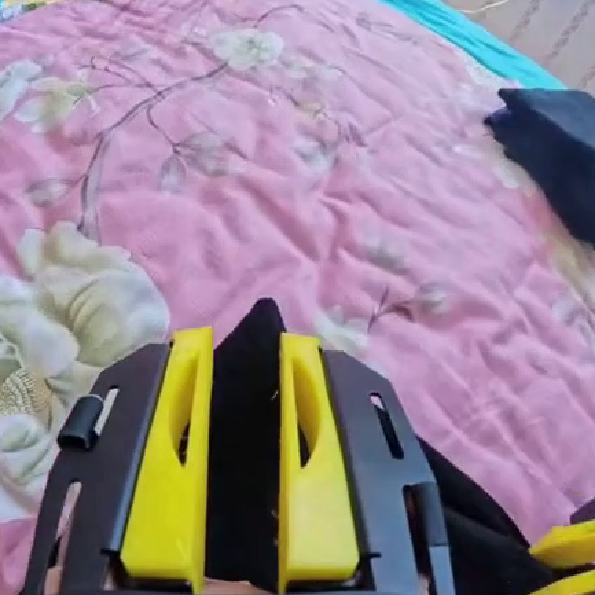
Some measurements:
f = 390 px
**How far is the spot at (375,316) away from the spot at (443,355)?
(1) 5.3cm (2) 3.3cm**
1

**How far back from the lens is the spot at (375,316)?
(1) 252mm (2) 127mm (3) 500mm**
1

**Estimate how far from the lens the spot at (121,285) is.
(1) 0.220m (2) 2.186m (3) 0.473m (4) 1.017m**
1

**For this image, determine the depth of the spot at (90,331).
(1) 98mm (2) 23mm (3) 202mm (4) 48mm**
3

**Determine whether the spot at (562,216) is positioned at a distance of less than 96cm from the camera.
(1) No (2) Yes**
2

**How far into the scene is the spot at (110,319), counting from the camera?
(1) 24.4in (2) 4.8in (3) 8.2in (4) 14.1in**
3

